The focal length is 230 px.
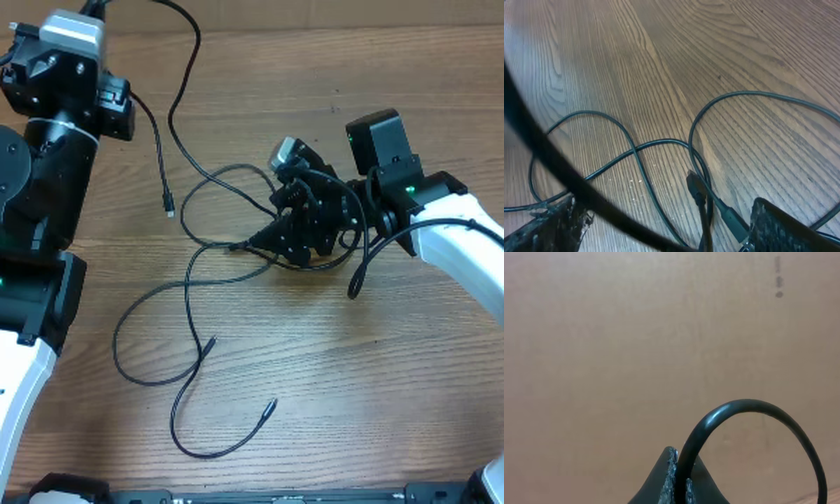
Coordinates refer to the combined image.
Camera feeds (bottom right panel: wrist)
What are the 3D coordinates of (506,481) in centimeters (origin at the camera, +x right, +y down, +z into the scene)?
(-33.1, 20.7, 47.0)

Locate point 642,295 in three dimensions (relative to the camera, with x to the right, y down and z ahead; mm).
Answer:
(-54, -154, 428)

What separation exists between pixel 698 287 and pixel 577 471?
448mm

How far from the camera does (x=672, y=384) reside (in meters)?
0.468

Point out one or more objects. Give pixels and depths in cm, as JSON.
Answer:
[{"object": "plain beige wall", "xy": [599, 335], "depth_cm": 43.5}]

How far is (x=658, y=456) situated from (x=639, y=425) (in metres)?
0.083

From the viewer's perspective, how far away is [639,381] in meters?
0.460

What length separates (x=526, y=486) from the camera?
0.477m

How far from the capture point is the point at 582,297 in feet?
1.375

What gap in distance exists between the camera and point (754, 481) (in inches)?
21.42

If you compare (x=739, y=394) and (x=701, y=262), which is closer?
(x=701, y=262)

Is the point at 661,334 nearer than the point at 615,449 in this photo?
Yes

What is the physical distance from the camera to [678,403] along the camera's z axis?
1.568ft

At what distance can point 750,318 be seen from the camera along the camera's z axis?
0.457 m

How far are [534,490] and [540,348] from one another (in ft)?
0.961

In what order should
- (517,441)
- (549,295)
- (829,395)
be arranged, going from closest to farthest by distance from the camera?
1. (549,295)
2. (517,441)
3. (829,395)

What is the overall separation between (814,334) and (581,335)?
48.3 cm

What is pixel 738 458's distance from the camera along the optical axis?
0.524 meters
